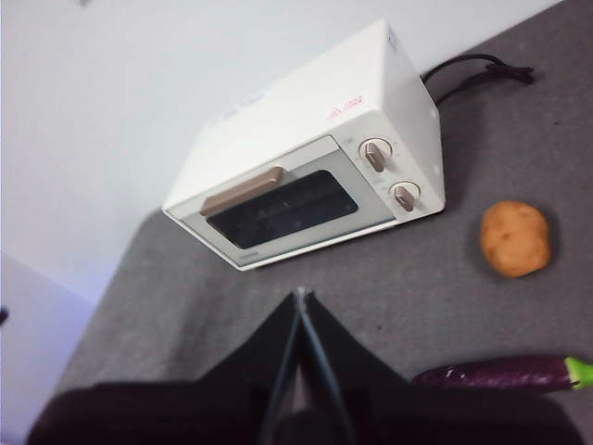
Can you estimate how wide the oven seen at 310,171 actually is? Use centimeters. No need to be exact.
26 cm
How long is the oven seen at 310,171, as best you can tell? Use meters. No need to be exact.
0.41 m
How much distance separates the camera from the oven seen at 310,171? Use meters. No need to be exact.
0.51 m
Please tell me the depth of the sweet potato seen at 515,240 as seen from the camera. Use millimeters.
421 mm
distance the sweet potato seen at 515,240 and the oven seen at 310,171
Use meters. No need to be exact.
0.24 m
